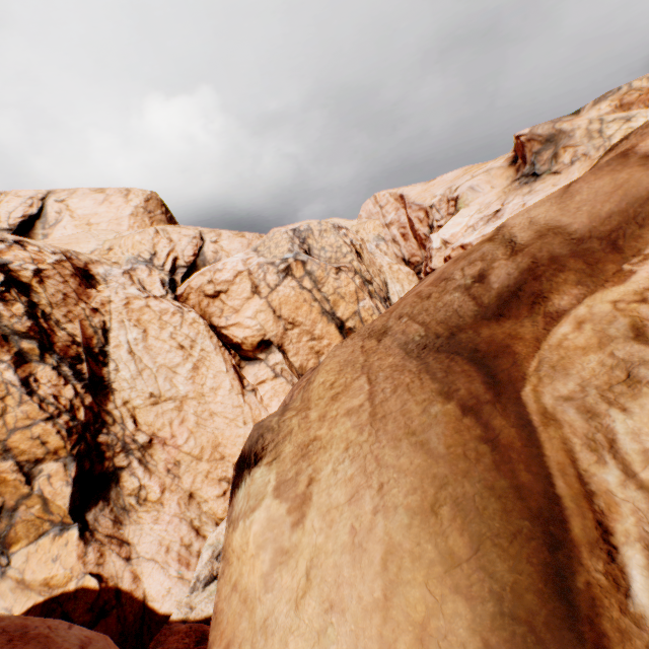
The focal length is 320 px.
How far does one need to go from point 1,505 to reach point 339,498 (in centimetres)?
2178

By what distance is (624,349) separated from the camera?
9.87 feet

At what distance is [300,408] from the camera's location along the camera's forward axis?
392 centimetres

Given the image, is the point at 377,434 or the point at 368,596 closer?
the point at 368,596

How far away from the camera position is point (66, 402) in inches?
711

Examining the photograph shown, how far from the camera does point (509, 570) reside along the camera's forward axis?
1895 millimetres

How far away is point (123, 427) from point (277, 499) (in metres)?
22.1

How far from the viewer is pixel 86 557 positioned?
16.0m

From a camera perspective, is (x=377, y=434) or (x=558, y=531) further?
(x=377, y=434)

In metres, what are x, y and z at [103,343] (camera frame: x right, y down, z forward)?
(-15.15, 1.29, 22.30)

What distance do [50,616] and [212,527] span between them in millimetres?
7698

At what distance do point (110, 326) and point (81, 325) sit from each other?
1.80 meters

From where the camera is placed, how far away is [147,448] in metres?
20.7

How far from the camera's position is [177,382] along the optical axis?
972 inches

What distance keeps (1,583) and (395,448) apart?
75.7 feet

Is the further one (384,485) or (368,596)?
(384,485)

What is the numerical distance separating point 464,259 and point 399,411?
3538 mm

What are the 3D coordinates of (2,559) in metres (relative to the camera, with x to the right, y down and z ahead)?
(-15.71, 11.46, 15.84)

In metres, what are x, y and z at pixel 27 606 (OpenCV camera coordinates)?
(-13.36, 12.72, 14.62)

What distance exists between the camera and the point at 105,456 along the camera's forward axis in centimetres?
1914

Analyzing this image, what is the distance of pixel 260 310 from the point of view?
98.5 ft

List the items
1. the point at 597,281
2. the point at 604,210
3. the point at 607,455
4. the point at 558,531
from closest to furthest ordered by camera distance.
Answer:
1. the point at 558,531
2. the point at 607,455
3. the point at 597,281
4. the point at 604,210

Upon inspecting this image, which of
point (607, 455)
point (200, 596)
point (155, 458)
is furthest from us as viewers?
point (155, 458)
